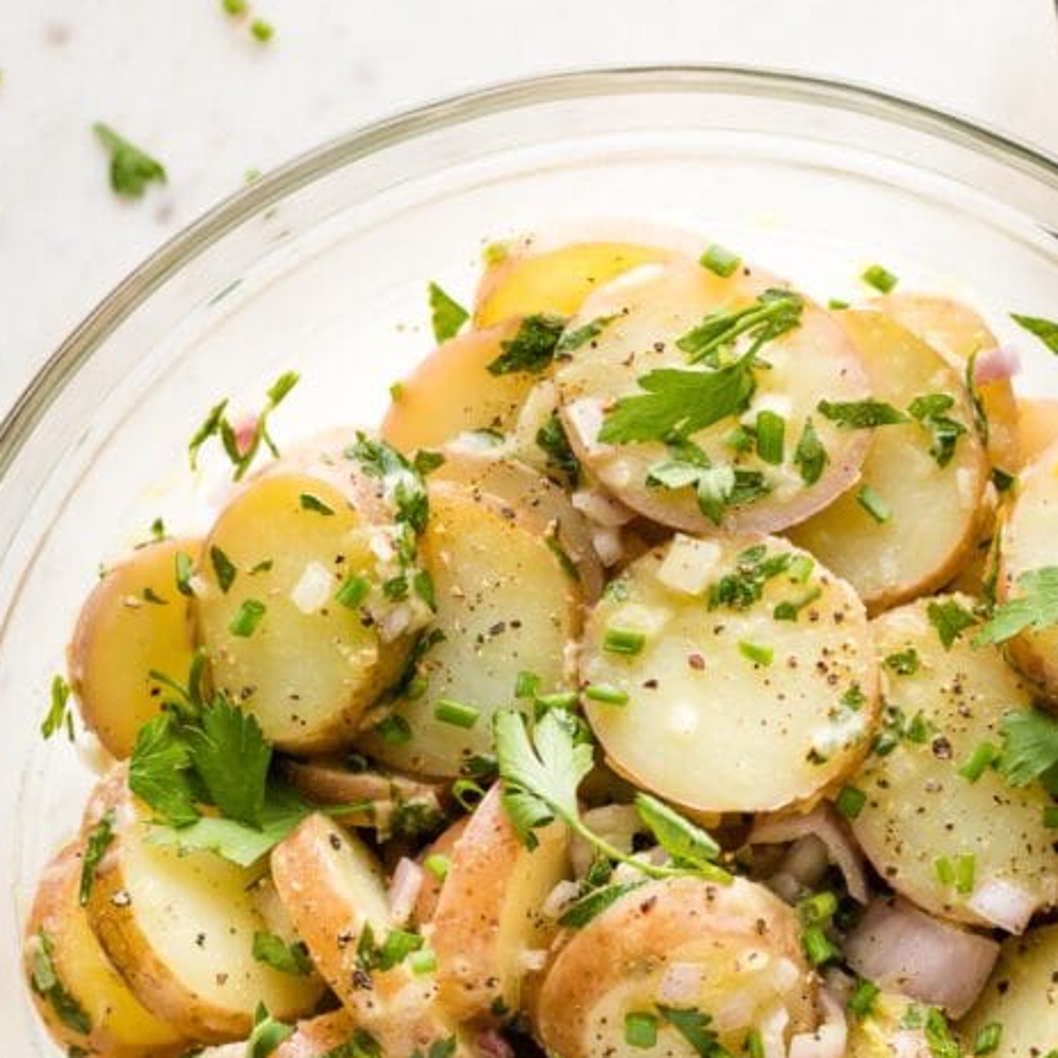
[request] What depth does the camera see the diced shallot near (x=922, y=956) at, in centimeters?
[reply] 48.2
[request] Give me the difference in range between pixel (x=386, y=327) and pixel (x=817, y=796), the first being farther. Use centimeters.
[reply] 7.8
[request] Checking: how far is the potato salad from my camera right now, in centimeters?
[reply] 45.8
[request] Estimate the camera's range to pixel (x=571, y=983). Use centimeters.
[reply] 46.3
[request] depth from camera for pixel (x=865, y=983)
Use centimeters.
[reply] 47.9
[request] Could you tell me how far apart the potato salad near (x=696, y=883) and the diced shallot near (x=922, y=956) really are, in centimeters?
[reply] 4.0
